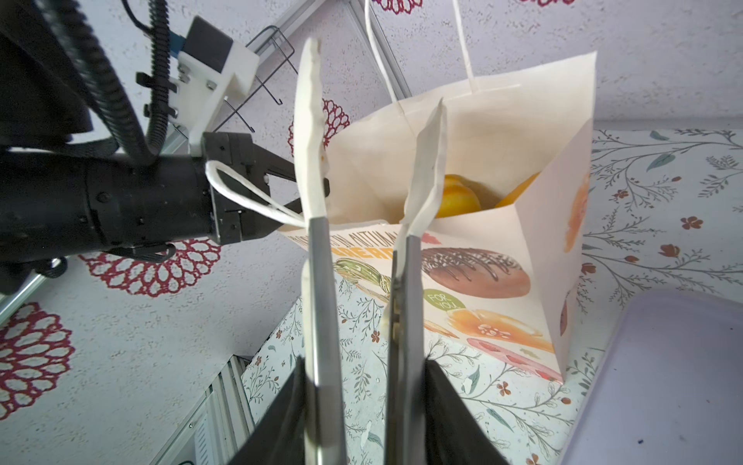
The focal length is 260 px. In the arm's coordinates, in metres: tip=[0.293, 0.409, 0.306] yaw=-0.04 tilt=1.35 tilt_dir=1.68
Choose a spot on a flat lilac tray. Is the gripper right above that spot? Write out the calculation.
Flat lilac tray: at (663, 383)
Going straight down, the gripper lands at: (366, 374)
Gap right in the picture ≈ 0.136 m
Gap up in the picture ≈ 0.046 m (measured in the arm's xy plane; from this camera angle, the point appears below the landing spot)
Picture right, in the arm's axes = (cos(yaw), sin(yaw)) = (cos(-0.04), sin(-0.04)) = (0.999, -0.040)
Picture up, in the arm's axes = (-sin(yaw), cos(yaw)) = (0.040, 0.999)
Move = gap right · picture right + gap up · picture up = 0.136 · (0.999, -0.040) + 0.046 · (0.040, 0.999) = (0.138, 0.041) m
Target = tip + move = (0.293, 0.409) + (0.138, 0.041) = (0.431, 0.450) m
Distance to move = √(0.138² + 0.041²) = 0.144 m
Lined up (within 0.02 m)? 0.144 ≥ 0.02, so no
